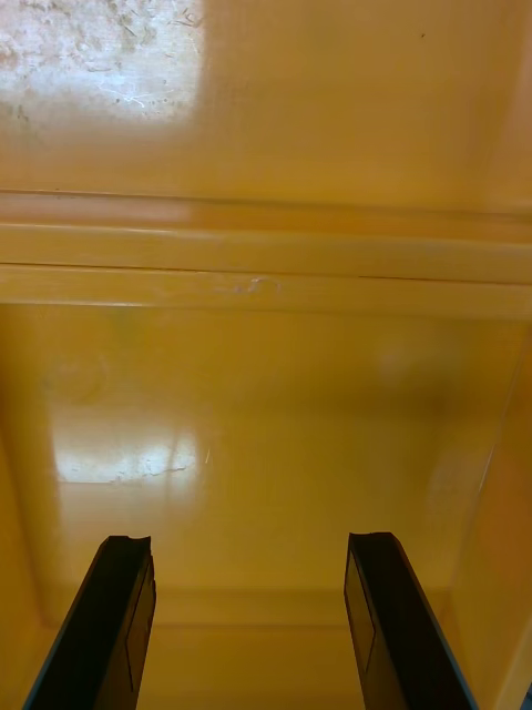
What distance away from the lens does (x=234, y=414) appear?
25.6cm

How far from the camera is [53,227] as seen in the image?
0.151m

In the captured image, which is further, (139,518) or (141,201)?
(139,518)

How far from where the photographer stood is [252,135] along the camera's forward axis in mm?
200

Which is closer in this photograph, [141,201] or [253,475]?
[141,201]

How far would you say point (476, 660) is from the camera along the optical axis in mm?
284

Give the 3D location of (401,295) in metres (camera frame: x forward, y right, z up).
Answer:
(0.163, 0.055, 0.018)

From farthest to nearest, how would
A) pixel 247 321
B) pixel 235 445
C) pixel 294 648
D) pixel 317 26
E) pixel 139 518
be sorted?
pixel 294 648 → pixel 139 518 → pixel 235 445 → pixel 247 321 → pixel 317 26

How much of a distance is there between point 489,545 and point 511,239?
0.207 meters

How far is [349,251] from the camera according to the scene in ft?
0.511

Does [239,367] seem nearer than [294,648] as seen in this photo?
Yes

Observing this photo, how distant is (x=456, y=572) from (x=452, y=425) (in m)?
0.126

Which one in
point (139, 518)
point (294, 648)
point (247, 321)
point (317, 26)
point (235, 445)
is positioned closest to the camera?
point (317, 26)

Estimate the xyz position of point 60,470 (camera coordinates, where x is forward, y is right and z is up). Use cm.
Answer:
(26.9, -12.1, -7.9)

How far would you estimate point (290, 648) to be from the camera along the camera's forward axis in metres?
0.313

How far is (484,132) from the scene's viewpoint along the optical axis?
7.88 inches

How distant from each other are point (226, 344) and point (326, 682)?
248 millimetres

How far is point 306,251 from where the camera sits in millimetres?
155

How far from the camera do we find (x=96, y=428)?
0.258 meters

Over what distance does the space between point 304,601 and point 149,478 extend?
0.501 ft

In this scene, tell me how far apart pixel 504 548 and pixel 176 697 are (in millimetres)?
230

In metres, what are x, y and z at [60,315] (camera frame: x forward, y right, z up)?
(0.232, -0.104, 0.015)

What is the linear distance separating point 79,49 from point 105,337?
0.439 ft
